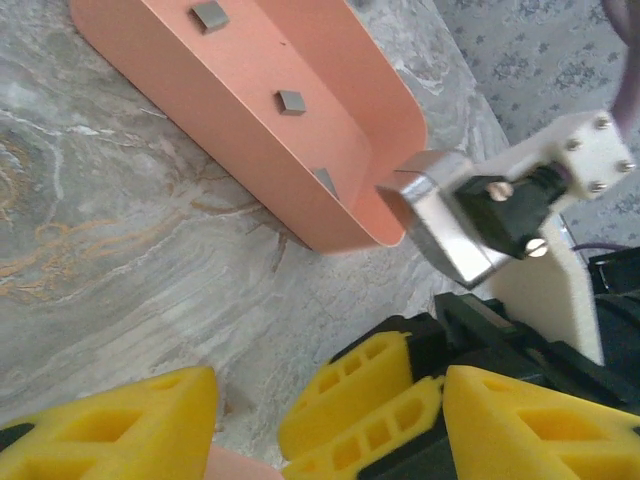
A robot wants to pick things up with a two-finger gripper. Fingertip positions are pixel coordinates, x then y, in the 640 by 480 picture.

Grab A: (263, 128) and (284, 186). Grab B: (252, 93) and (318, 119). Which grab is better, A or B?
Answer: B

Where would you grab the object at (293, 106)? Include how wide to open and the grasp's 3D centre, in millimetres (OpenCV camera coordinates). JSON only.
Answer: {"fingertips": [[279, 79], [297, 133]], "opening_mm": 35, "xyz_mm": [-22, -80, 234]}

